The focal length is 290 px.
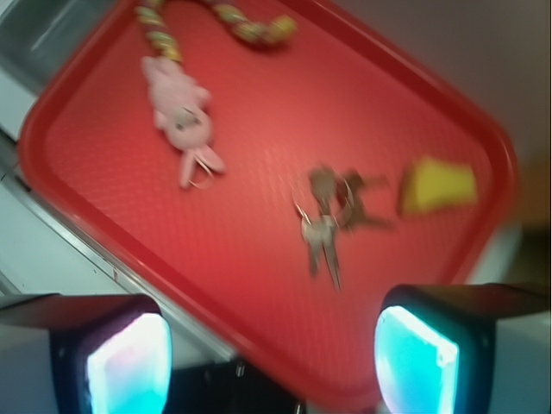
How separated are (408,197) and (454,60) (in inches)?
6.34

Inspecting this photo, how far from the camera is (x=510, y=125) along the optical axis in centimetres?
26.8

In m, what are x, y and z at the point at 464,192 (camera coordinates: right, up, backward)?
(0.172, 0.016, -0.233)

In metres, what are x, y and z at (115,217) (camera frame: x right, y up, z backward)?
(-0.133, -0.006, -0.253)

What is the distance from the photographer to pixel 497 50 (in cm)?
27.4

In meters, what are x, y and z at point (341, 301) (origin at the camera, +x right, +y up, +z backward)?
(0.071, -0.080, -0.251)

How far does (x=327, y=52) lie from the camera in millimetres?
270

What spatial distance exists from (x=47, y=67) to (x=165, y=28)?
0.419 ft

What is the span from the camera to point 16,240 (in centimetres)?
24.9

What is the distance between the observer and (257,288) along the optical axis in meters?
0.251

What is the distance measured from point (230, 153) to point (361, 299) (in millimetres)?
177

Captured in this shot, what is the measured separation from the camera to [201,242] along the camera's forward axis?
0.253m

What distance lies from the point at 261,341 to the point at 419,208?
17.6 cm

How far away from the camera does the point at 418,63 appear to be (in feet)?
0.876

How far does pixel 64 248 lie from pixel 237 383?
0.636 feet

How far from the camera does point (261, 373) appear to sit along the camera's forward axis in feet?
0.762

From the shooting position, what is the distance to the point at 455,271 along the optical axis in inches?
9.81

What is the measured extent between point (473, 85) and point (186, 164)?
29.5 centimetres
